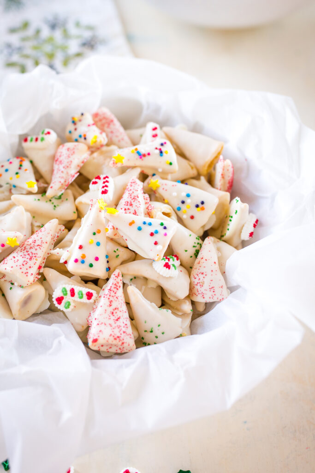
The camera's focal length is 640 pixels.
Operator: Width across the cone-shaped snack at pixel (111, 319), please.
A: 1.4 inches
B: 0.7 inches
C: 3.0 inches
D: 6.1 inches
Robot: B
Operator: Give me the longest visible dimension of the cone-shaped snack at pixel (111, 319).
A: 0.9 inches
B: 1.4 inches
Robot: B
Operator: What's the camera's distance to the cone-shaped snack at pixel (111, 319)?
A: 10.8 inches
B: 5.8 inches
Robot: A
